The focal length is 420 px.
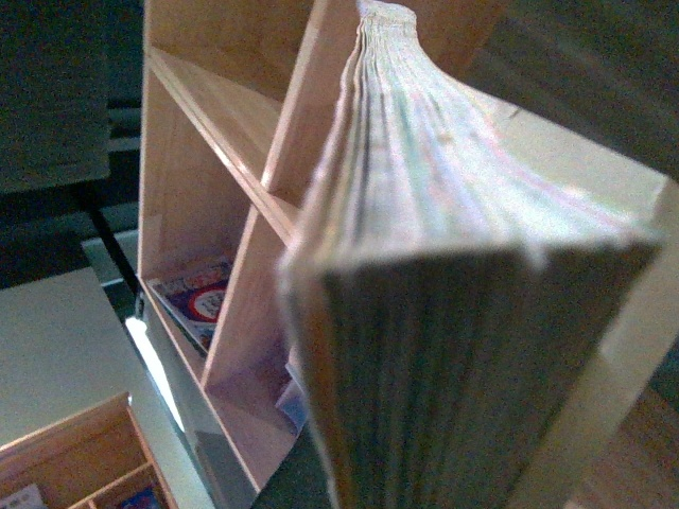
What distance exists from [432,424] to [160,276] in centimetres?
93.6

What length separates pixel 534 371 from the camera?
2.58 inches

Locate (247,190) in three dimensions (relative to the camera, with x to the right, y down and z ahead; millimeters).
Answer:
(-103, -77, 472)

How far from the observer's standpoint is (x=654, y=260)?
82 millimetres

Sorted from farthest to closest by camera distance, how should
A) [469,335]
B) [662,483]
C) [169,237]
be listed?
[169,237]
[662,483]
[469,335]

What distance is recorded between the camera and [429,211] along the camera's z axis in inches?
2.45

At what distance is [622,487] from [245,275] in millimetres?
494

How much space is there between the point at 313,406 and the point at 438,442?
2.1 centimetres

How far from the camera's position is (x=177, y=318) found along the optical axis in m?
0.852

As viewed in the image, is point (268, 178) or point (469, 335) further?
point (268, 178)

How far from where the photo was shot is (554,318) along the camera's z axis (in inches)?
2.53

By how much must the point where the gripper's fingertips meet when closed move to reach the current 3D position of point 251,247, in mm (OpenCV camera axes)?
(-124, -38, 459)

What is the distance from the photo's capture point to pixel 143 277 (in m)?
0.880

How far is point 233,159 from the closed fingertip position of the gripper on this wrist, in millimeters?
421

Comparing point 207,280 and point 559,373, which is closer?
point 559,373

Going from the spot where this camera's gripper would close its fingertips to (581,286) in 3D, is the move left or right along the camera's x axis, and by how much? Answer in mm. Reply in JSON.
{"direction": "right", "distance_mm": 30}

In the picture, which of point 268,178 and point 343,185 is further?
point 268,178

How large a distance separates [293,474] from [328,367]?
1.7cm

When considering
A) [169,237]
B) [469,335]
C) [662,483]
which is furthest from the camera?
[169,237]

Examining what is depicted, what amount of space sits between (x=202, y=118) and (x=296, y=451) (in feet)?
1.708

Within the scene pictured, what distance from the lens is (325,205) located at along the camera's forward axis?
0.068 m

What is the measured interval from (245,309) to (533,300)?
63.8 cm

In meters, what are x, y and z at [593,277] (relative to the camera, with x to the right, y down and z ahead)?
(0.040, 0.003, 0.066)

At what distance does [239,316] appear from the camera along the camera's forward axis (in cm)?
67.5

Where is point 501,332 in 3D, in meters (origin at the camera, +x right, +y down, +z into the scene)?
(0.023, 0.011, 0.061)

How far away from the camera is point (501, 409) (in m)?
0.065

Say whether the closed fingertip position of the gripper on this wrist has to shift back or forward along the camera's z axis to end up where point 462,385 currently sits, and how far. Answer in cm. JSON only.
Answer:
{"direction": "back", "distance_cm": 3.8}
